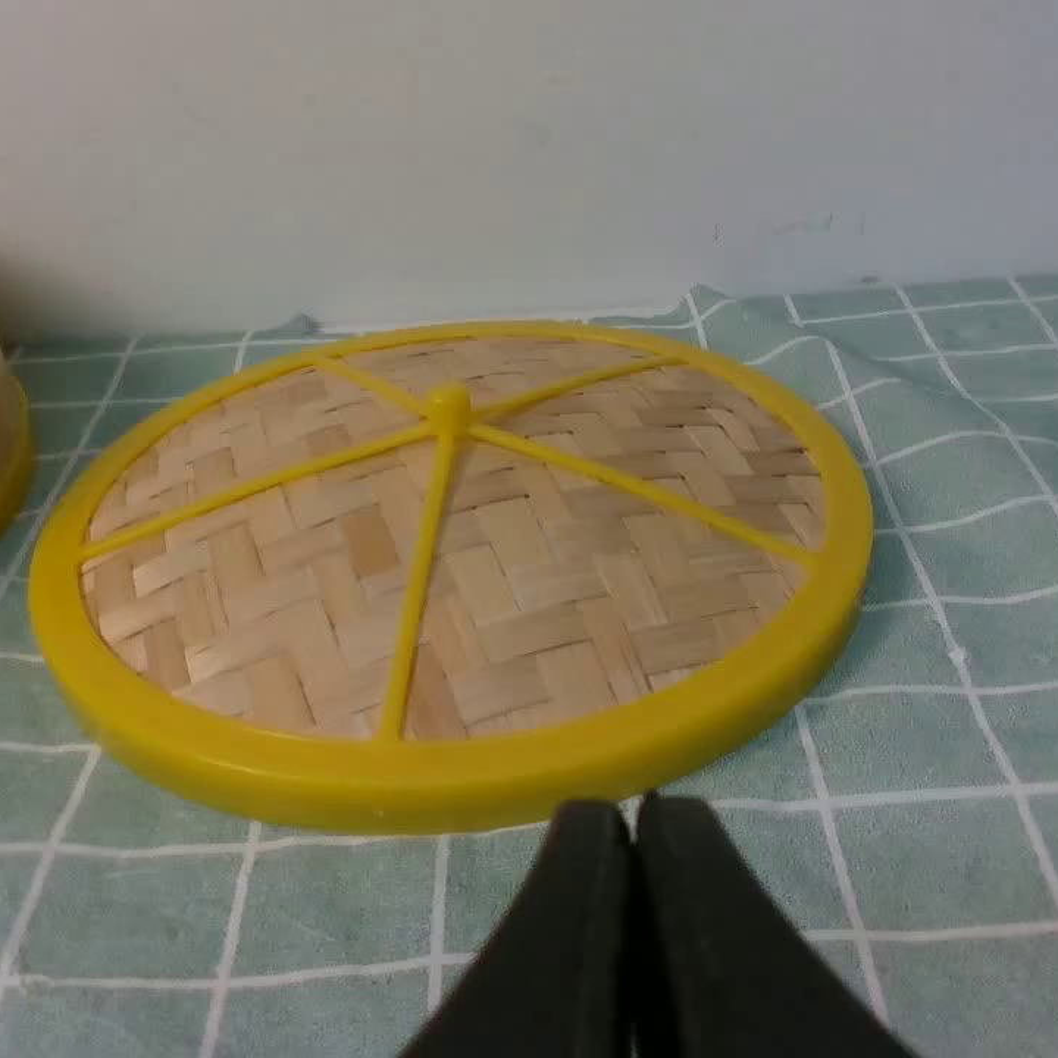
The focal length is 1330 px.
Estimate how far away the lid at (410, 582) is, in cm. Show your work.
True size: about 24.0 cm
Opposite edges: (32, 621), (874, 536)
Size in pixels = sqrt((874 - 32)^2 + (621 - 536)^2) = 846 px
Distance from the camera = focal length * true size / size in pixels = 1330 * 24.0 / 846 = 37.7 cm
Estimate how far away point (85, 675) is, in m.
0.354
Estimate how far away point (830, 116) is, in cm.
52.1
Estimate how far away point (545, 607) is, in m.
0.356
